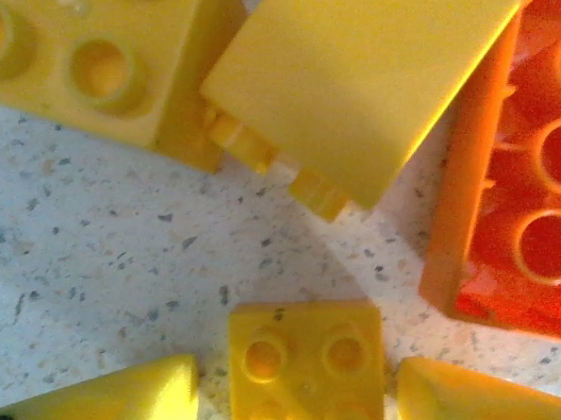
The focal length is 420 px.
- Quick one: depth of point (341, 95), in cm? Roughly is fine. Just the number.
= 6
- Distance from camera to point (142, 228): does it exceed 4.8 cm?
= Yes.
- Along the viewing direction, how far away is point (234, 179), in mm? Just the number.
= 94
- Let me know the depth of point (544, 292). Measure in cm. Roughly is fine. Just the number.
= 8
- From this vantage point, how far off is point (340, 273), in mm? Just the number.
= 92
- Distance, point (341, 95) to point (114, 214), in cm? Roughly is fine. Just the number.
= 6
